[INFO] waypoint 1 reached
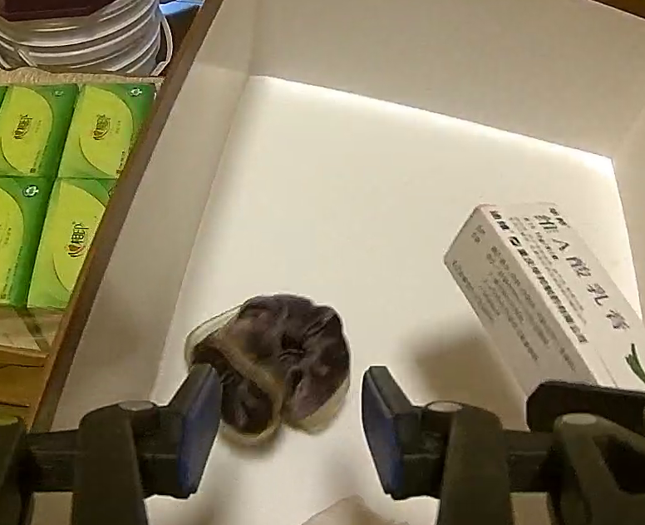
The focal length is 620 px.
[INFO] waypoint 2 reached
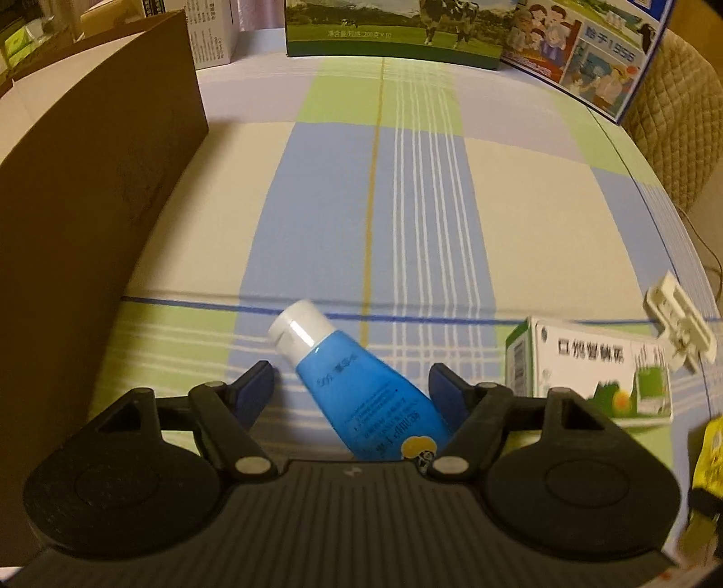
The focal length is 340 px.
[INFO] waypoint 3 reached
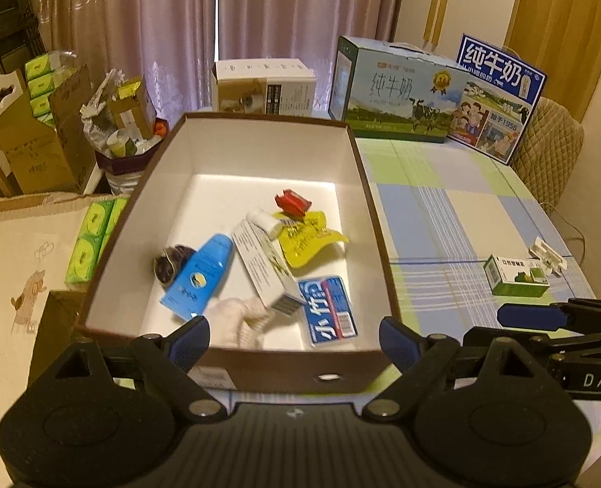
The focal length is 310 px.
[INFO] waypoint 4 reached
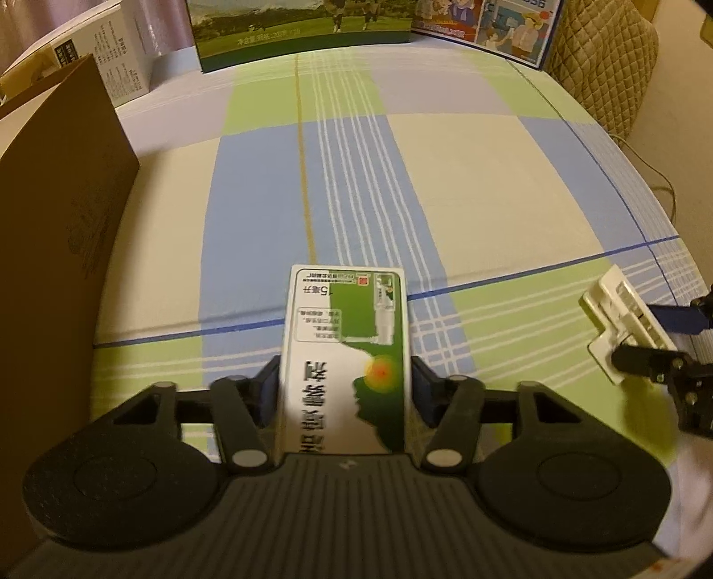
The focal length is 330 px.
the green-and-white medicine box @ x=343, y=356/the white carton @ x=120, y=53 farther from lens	the white carton
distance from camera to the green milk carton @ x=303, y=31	29 centimeters
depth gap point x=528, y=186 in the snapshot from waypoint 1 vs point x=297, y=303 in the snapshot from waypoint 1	10 centimeters
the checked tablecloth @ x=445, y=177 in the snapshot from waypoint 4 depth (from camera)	22 centimeters
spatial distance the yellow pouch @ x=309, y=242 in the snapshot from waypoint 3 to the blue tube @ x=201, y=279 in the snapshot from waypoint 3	13 centimeters
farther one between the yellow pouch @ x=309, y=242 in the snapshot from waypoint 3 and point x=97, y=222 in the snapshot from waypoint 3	point x=97, y=222 in the snapshot from waypoint 3
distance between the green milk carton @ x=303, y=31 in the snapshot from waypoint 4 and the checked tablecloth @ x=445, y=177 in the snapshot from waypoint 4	25 centimeters
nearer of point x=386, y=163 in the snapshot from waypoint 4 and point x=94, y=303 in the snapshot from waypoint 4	point x=94, y=303 in the snapshot from waypoint 4
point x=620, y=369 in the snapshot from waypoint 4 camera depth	14 centimeters
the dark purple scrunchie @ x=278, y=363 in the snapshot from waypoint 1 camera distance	21 centimeters
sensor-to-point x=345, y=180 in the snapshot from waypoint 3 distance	40 centimeters
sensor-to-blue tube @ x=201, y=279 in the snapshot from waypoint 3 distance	31 centimeters
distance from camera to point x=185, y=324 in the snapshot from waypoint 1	25 centimeters
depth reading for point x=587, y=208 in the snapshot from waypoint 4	21 centimeters
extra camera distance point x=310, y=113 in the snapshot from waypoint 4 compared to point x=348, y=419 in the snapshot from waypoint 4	14 centimeters
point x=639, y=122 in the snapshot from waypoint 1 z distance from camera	32 centimeters
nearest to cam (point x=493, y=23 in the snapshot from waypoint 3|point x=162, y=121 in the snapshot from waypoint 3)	point x=493, y=23 in the snapshot from waypoint 3
